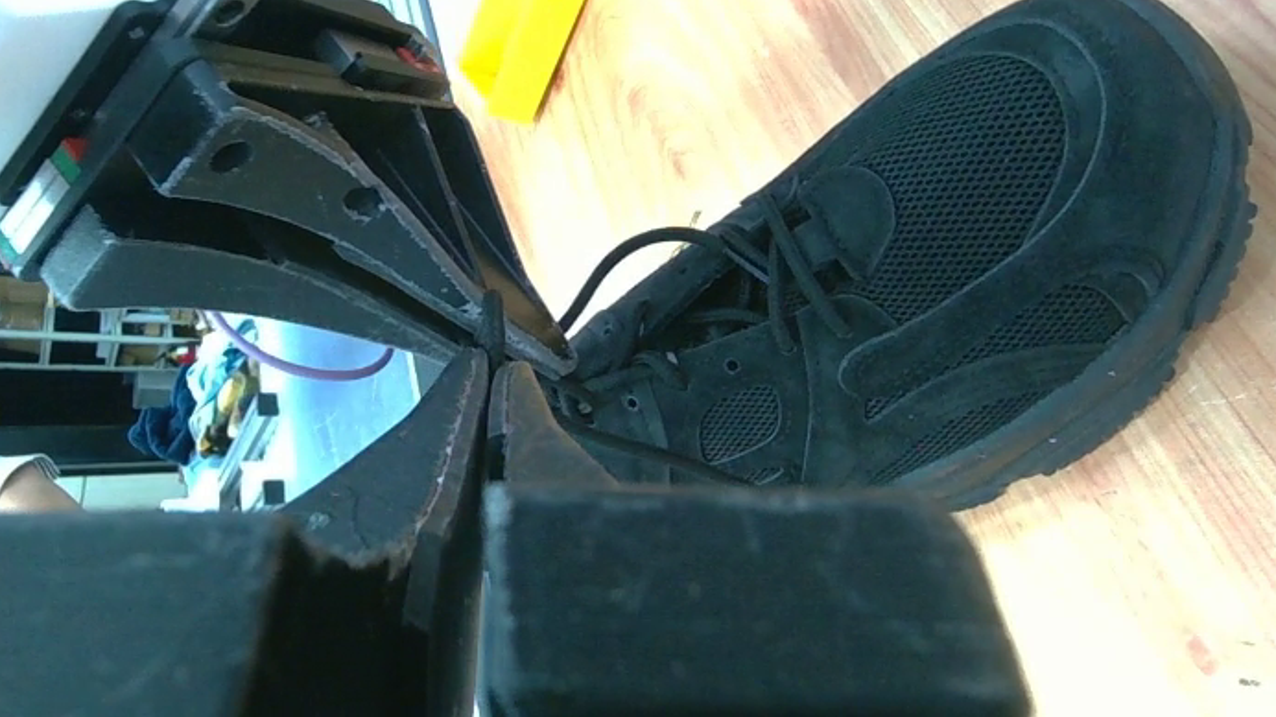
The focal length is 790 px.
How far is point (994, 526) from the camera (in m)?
0.232
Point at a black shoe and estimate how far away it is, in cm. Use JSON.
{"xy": [909, 332], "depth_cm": 19.2}
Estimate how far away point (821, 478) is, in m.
0.222
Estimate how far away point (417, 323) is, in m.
0.191
